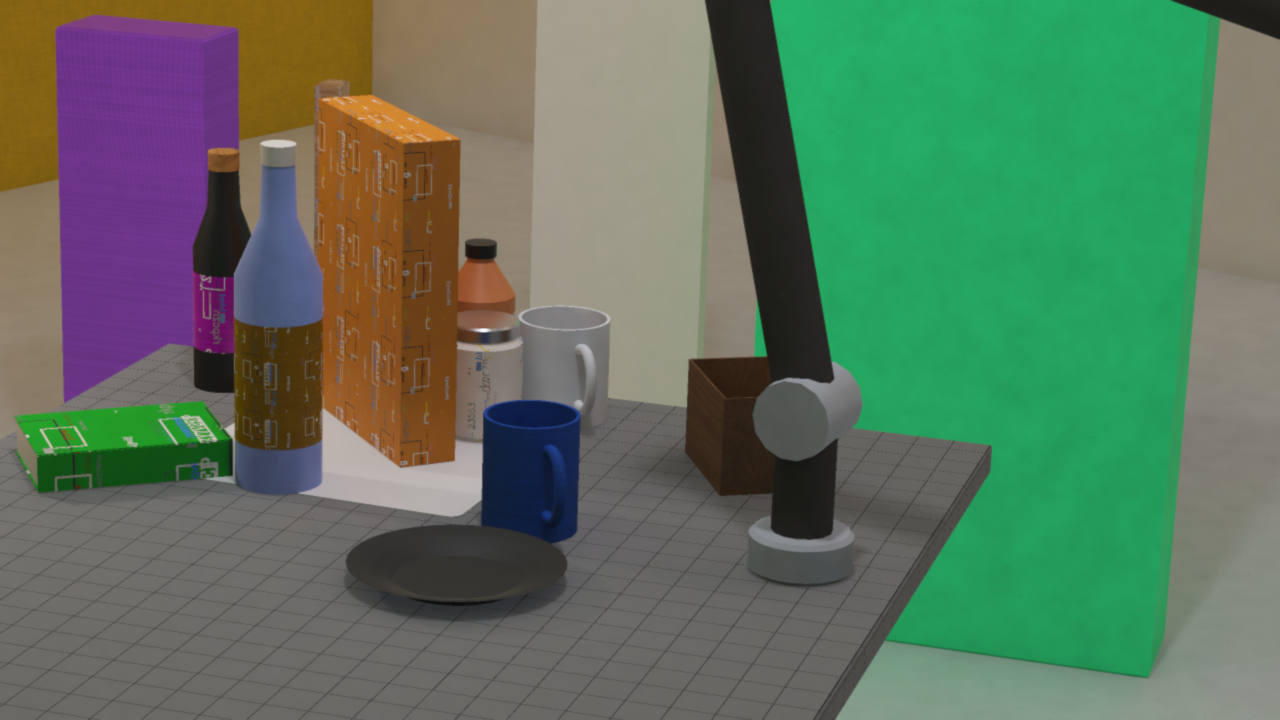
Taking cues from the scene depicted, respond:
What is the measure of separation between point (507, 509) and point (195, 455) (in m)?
0.308

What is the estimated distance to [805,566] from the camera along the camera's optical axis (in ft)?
7.628

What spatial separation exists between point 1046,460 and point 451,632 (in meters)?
1.646

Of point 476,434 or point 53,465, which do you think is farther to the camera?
point 476,434

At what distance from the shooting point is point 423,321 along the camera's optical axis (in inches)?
100.55

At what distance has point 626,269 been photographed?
4121 millimetres

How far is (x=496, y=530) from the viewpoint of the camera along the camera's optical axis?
2.388 m

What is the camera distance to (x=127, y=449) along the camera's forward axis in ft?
8.215

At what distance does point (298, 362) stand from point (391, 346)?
4.74 inches

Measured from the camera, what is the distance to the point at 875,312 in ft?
12.246

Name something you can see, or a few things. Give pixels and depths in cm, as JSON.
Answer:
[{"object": "bin", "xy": [728, 424], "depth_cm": 252.6}, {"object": "jar", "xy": [485, 367], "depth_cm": 263.5}]

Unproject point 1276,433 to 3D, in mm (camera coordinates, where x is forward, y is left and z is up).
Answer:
(4802, -1055, -122)

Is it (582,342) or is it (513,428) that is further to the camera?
(582,342)

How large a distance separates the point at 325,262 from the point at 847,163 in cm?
114.9

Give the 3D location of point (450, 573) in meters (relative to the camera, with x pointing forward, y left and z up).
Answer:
(2.324, 0.152, -0.171)

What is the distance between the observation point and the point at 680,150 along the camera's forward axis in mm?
4051

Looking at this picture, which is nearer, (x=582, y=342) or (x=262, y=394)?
(x=262, y=394)

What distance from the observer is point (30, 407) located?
470.5cm
